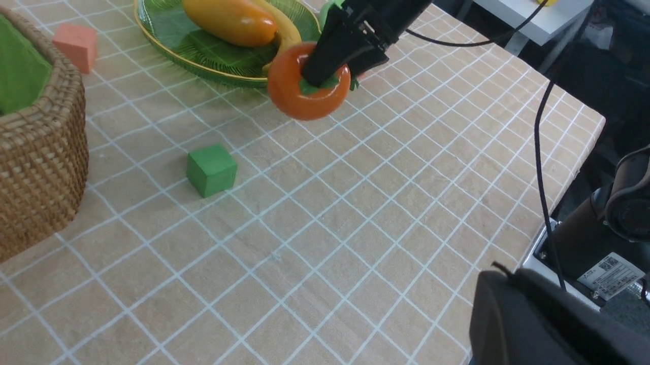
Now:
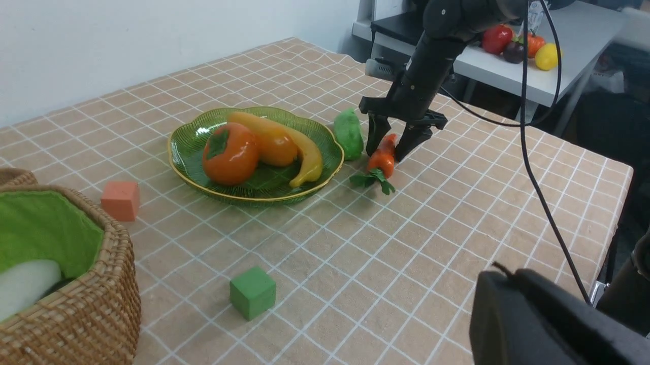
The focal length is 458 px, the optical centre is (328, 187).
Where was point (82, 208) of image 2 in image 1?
[28, 37]
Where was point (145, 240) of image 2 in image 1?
[99, 96]
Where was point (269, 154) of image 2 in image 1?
[247, 29]
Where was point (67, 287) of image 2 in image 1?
[5, 118]
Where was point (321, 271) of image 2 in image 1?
[285, 163]
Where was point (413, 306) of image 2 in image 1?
[371, 212]
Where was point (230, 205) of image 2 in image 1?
[197, 76]
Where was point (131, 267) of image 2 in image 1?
[80, 114]
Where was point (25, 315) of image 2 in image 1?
out of view
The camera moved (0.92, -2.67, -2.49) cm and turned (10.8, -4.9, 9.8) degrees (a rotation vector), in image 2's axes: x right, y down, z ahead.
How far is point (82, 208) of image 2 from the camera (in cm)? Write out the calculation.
In image 1: (28, 37)
Lens distortion: small
With the camera's turn undone = (28, 37) rotated by (-10.8, 4.9, -9.8) degrees = (77, 178)
Parallax in y = 178 - 208 = -30 px
Pixels from centre = 178 - 187 = -9 px
Depth = (focal length · move down - pixels from centre · move ahead) / parallax = (458 · (-2.67) - (-9) · (-2.49)) / (-30) = (-1222.86 - 22.41) / (-30) = -1245.27 / (-30) = 41.5 cm
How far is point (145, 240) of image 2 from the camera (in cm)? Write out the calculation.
In image 1: (99, 96)
Lens distortion: small
With the camera's turn undone = (99, 96) rotated by (-10.8, 4.9, -9.8) degrees = (144, 220)
Parallax in y = 220 - 240 = -20 px
Pixels from centre = 220 - 187 = 33 px
Depth = (focal length · move down - pixels from centre · move ahead) / parallax = (458 · (-2.67) - 33 · (-2.49)) / (-20) = (-1222.86 - (-82.17)) / (-20) = -1140.69 / (-20) = 57.0 cm
